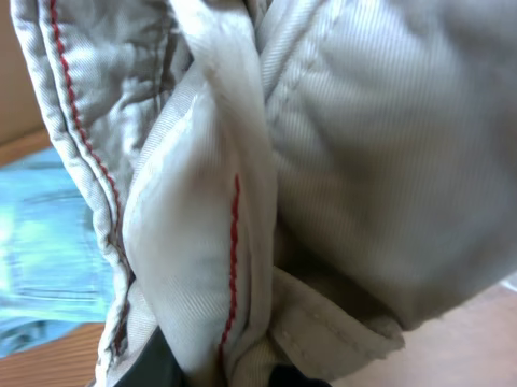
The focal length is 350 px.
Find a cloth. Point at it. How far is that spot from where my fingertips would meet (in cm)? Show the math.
Where the fingertips would meet: at (228, 318), depth ≈ 9.5 cm
Cloth: at (52, 280), depth ≈ 40.6 cm
Forward = object depth − fingertip depth = 40.6 − 9.5 = 31.1 cm
Right of the fingertips ≈ -20.9 cm
Down from the fingertips ≈ 6.6 cm
Total distance = √(forward² + right² + down²) = √(31.1² + (-20.9)² + 6.6²) = 38.0 cm
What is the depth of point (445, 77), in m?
0.141
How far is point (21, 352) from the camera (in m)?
0.462
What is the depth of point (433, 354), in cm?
30.5
